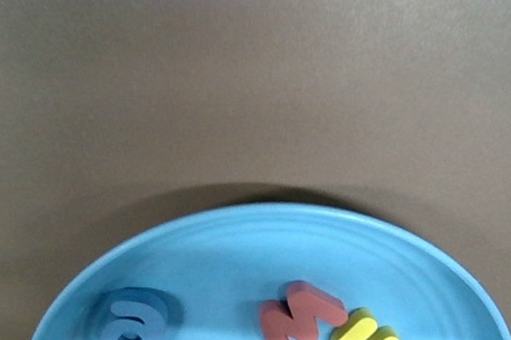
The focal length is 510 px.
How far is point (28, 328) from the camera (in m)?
0.21
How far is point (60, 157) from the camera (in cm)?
18.2
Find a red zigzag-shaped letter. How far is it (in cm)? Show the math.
Location: (297, 319)
Endpoints: (264, 337), (329, 295)
Size in pixels = √((329 − 264)² + (337 − 295)²) = 77 px
Physical size ≈ 3.1 cm
Depth = focal length × physical size / size in pixels = 510 × 3.1 / 77 = 20.5 cm
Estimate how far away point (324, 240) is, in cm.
18.7
